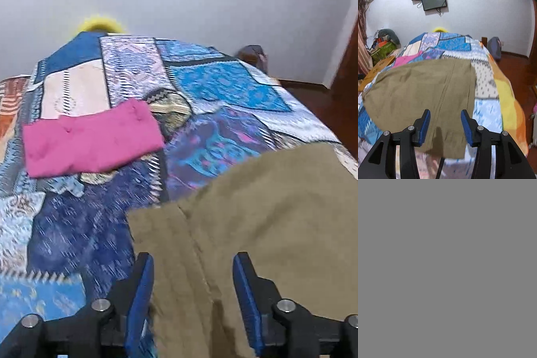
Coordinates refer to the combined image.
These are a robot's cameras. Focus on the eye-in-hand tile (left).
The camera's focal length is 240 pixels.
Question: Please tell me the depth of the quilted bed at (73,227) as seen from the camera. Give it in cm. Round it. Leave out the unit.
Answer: 30

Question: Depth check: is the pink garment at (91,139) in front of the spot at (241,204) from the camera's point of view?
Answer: No.

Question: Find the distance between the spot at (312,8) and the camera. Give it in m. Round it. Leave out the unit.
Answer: 1.42

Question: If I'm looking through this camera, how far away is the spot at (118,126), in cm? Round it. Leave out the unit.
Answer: 47

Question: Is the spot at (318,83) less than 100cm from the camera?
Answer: No.

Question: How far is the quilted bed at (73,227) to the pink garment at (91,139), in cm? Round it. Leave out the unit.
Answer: 21

